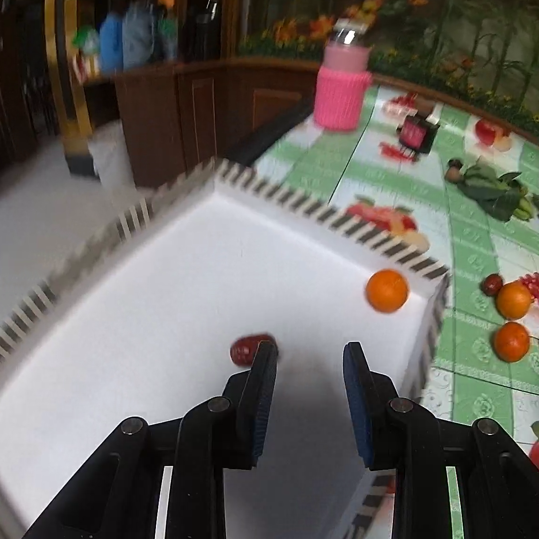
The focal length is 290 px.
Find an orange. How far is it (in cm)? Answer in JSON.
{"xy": [386, 290], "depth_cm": 19.7}
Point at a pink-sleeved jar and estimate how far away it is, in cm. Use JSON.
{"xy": [342, 88], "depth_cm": 36.2}
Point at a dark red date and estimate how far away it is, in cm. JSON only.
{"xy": [245, 349], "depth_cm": 15.7}
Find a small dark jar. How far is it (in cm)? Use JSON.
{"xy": [417, 134], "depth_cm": 39.5}
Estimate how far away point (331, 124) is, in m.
0.414
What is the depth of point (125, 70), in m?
0.914
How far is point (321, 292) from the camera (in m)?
0.211
